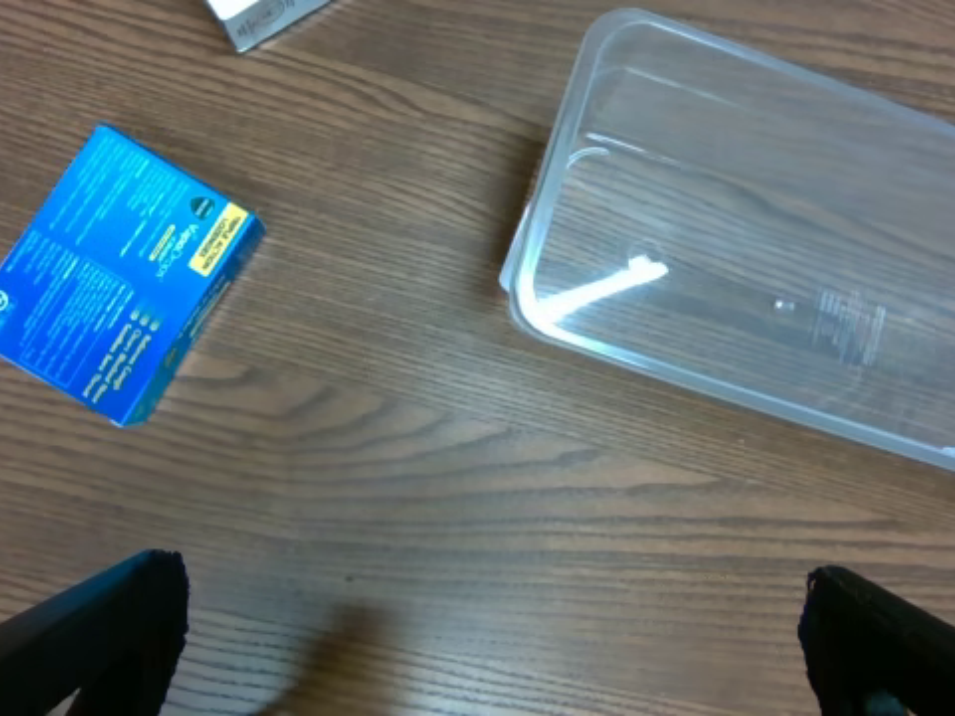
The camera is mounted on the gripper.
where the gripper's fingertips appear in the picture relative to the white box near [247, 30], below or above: Below.
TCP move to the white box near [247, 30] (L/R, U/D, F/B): 11.7 cm to the left, then 7.9 cm up, then 27.4 cm forward.
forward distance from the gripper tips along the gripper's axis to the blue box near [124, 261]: 20.4 cm.
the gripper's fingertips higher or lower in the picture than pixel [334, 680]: Higher.
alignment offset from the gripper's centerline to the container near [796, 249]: 16.9 cm to the right, then 3.0 cm down.
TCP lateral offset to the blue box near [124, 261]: 16.3 cm to the left.
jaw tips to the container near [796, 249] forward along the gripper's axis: 27.7 cm.
